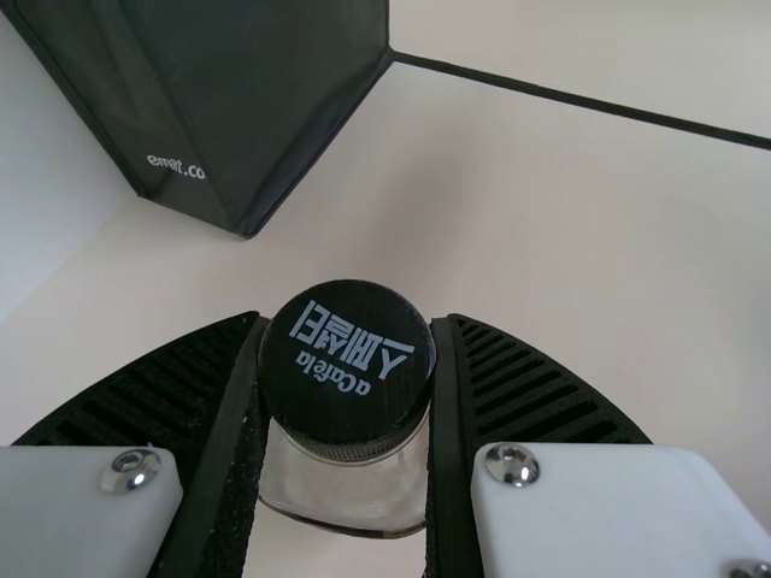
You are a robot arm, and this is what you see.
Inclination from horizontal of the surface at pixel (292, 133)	87 deg
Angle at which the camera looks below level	59 deg
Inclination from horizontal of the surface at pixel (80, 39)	88 deg
